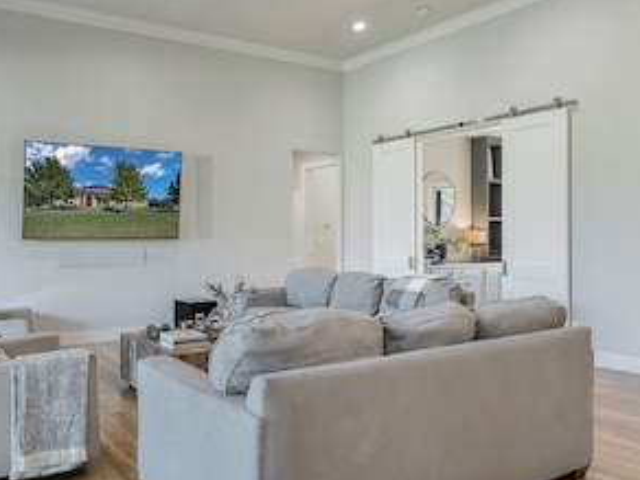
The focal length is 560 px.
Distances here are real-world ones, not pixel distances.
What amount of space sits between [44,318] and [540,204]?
4.97 meters

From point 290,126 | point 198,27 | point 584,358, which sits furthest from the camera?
point 290,126

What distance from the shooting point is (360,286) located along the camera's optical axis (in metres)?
5.24

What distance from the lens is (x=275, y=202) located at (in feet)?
23.5

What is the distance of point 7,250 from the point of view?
501cm

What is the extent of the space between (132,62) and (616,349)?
5.37 m

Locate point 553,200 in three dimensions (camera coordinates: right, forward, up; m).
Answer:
(2.06, 5.86, 0.37)

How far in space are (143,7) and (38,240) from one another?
261cm

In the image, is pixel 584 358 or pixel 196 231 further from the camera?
pixel 196 231

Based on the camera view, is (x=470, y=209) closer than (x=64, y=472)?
No

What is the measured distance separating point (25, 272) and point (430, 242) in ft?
15.8

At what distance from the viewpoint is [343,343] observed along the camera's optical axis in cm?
211

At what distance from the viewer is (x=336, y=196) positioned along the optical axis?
8.07m

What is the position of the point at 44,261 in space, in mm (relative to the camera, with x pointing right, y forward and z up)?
(-2794, 5255, -227)

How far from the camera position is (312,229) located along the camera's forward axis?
31.1 ft

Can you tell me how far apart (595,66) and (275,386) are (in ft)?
16.5

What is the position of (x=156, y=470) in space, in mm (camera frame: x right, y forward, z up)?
(-692, 2264, -958)

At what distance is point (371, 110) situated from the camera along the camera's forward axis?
759cm

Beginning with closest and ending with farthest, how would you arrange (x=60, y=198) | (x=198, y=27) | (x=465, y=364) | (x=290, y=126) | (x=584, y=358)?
(x=465, y=364) < (x=584, y=358) < (x=60, y=198) < (x=198, y=27) < (x=290, y=126)

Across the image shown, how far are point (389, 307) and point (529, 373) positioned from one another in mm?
2311

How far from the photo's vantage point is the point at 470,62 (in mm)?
6528

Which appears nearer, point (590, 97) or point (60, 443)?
point (60, 443)

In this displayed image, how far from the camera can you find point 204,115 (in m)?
6.50
